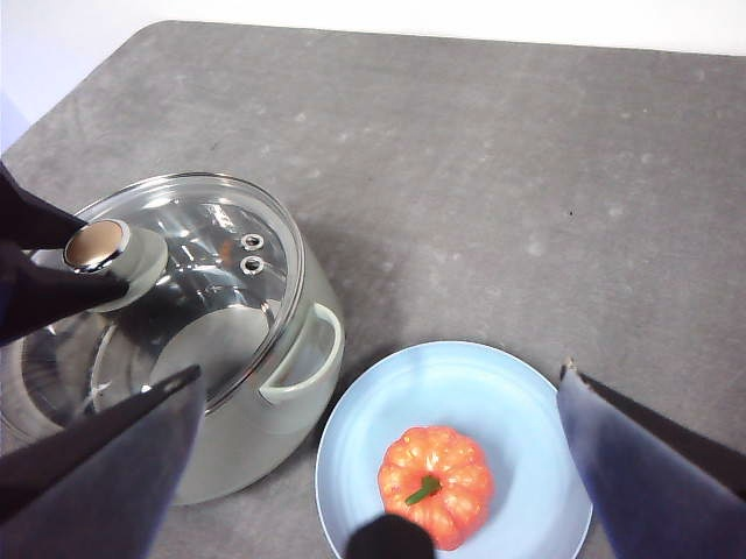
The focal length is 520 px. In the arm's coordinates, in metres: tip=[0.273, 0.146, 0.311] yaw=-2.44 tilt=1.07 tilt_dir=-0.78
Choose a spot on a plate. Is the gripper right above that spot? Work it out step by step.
Plate: pixel (501, 408)
Going straight down, the gripper lands: below the image
Gap right in the image ≈ 0.058 m
Gap up in the image ≈ 0.125 m
Image right, in the arm's axes = (cos(yaw), sin(yaw)) = (cos(-2.44), sin(-2.44)) = (-0.764, -0.645)
Image up, in the arm's axes = (-sin(yaw), cos(yaw)) = (0.645, -0.764)
Move = gap right · image right + gap up · image up = 0.058 · (-0.764, -0.645) + 0.125 · (0.645, -0.764) = (0.036, -0.133) m
New position = tip + move = (0.273, 0.146) + (0.036, -0.133) = (0.309, 0.013) m
Length of the move = √(0.036² + (-0.133)²) = 0.138 m
Lined up (within 0.02 m)? 0.138 ≥ 0.02, so no
